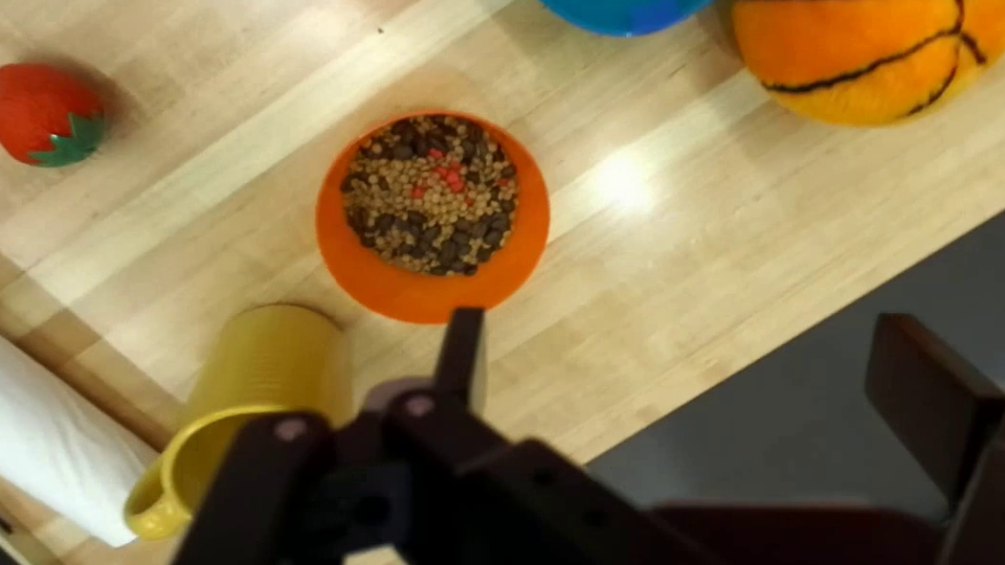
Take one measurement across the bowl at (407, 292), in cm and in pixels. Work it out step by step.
True size ≈ 12.1 cm
Edges: (321, 254), (543, 179)
Size in pixels = √((543 - 321)² + (254 - 179)²) = 234 px
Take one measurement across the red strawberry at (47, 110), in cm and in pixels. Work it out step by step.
True size ≈ 4.6 cm
Edges: (47, 64), (47, 167)
Size in pixels = 167 - 64 = 103 px
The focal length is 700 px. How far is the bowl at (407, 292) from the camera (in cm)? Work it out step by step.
Distance from the camera = focal length · true size / size in pixels = 700 · 12.1 / 234 = 36.2 cm
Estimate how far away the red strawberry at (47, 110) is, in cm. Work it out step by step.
Distance from the camera = focal length · true size / size in pixels = 700 · 4.6 / 103 = 31.3 cm
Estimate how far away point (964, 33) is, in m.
0.30
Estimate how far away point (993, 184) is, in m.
0.48
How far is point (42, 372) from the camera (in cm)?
38.8
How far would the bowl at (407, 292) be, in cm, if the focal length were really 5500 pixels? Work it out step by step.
Distance from the camera = focal length · true size / size in pixels = 5500 · 12.1 / 234 = 284.4 cm
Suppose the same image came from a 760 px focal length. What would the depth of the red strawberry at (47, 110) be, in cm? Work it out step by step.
Distance from the camera = focal length · true size / size in pixels = 760 · 4.6 / 103 = 33.9 cm
